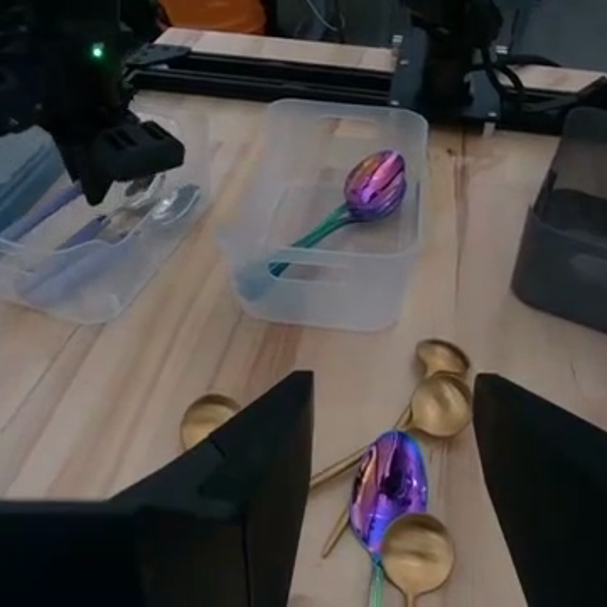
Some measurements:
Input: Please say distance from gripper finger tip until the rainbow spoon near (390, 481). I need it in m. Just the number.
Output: 0.216
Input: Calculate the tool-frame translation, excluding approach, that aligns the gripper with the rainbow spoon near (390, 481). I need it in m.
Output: right by 0.010 and down by 0.142
